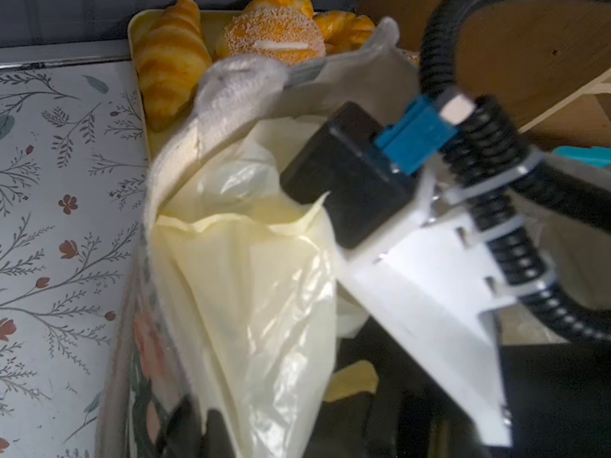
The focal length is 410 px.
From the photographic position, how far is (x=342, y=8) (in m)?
0.565

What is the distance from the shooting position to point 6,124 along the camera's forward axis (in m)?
0.315

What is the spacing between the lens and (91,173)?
0.338 metres

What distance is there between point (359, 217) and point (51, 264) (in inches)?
11.35

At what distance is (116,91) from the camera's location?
0.377m

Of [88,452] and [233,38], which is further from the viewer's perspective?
[233,38]

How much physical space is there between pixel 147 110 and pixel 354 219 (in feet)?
1.038

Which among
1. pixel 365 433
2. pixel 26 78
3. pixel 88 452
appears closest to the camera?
pixel 365 433

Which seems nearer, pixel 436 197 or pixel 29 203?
pixel 436 197

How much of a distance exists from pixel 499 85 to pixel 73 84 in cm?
40.2

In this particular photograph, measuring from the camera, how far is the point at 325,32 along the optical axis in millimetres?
499

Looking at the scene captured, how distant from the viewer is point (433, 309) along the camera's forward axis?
0.425 ft

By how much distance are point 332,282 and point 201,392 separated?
4.4 centimetres

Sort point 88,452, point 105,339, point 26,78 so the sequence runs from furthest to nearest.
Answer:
1. point 26,78
2. point 105,339
3. point 88,452

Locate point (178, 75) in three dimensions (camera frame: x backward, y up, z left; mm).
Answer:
(-365, 138, 121)

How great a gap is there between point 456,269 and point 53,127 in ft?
1.177

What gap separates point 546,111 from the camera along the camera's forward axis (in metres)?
0.391

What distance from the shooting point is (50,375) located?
0.902 ft

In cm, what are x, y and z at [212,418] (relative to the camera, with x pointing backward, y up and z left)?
(-8.8, -3.8, 2.1)

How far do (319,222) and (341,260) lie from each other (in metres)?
0.013

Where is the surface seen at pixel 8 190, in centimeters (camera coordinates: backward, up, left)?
(-29.9, 3.1, 25.6)

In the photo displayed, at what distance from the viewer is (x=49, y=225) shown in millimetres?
306

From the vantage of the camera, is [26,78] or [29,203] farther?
[26,78]
